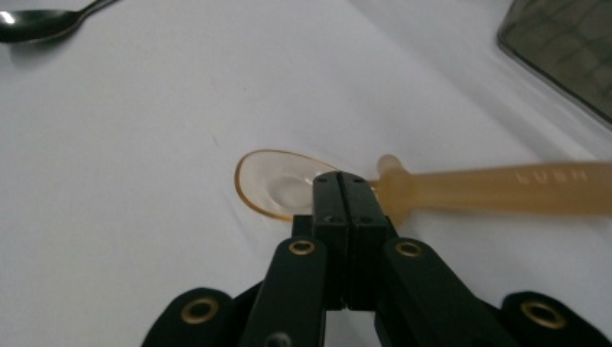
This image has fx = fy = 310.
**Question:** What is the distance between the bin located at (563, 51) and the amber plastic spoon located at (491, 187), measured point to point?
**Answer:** Roughly 2.4 inches in a straight line.

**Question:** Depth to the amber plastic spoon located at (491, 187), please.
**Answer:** Somewhere near 4.4 inches.

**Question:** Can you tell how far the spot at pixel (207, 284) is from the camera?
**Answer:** That's 4.3 inches.

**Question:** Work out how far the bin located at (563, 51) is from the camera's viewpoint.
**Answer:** The depth is 4.7 inches.

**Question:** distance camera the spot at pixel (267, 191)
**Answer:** Approximately 4.8 inches.

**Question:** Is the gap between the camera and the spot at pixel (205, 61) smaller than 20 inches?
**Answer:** yep

